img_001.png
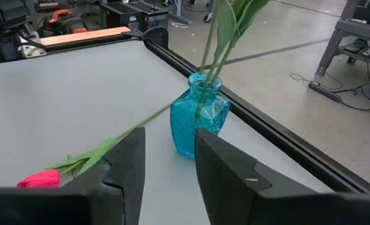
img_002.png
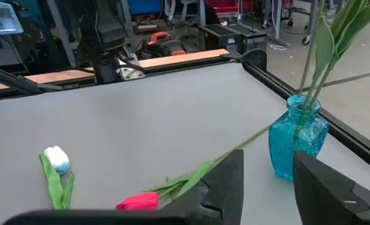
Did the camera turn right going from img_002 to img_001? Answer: yes
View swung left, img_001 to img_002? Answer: yes
